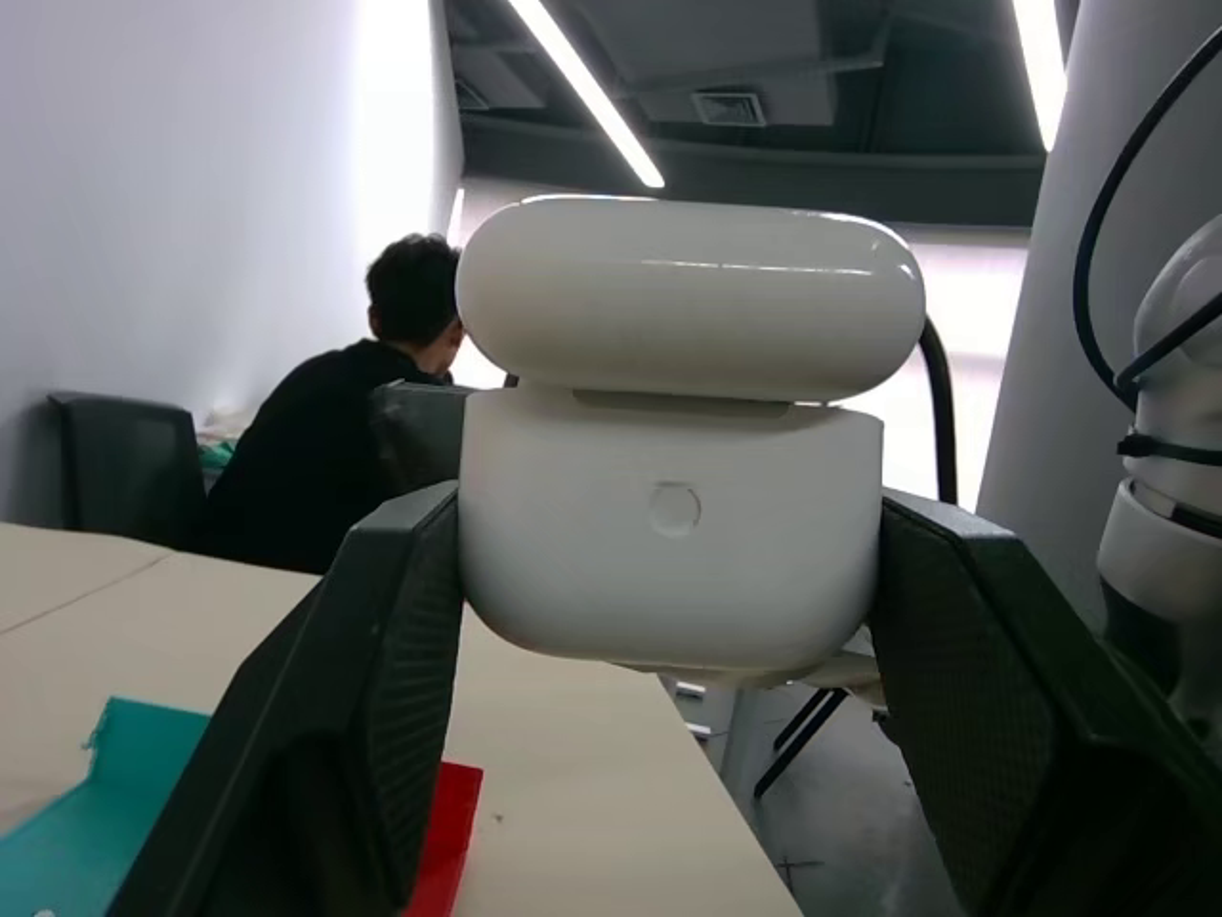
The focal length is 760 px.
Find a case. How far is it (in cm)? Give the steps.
Location: (673, 501)
Opposite edges: (663, 672), (697, 205)
Span in the image = √((697 - 663)² + (672 - 205)²) = 468 px
Physical span ≈ 5.4 cm
Depth = focal length · physical span / span in the image = 760 · 5.4 / 468 = 8.8 cm
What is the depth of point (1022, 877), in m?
0.065
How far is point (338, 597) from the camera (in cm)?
6.9
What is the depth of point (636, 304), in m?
0.079
